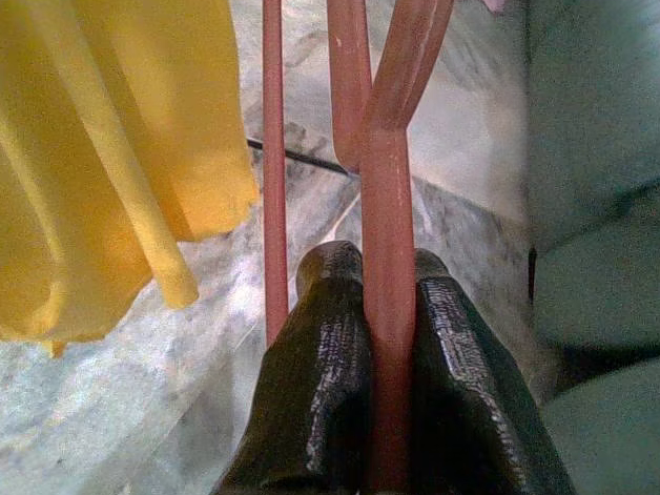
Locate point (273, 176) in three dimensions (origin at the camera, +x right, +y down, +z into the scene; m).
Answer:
(-0.023, -0.029, 0.175)

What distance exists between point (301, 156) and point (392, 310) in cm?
83.7

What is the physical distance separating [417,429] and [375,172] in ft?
0.131

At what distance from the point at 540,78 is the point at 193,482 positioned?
0.983 metres

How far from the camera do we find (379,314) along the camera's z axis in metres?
0.066

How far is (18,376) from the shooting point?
0.632m

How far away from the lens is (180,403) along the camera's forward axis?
2.217 ft

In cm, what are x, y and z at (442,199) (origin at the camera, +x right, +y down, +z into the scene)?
(24.2, -10.5, 93.7)

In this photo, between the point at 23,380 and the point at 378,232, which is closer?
the point at 378,232

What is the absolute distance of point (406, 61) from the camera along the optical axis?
0.063 meters

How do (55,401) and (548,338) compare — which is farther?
(548,338)

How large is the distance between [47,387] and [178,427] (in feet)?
0.650

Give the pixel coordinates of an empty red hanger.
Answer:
[388, 155]

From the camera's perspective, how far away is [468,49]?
44.56 inches

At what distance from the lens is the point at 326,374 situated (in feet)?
0.191

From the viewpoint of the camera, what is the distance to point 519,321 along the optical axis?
34.55 inches

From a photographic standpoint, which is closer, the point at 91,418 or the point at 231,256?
the point at 91,418

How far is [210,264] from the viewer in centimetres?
76.4
